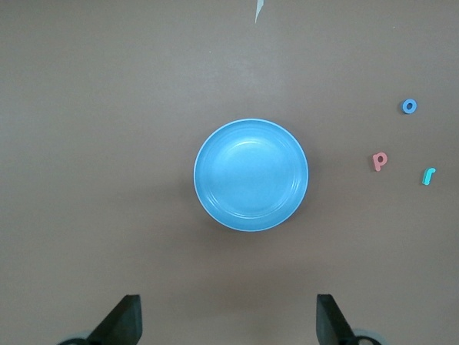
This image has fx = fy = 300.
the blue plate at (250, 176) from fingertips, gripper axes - 13 millimetres right, then 50 millimetres up, then 373 millimetres forward
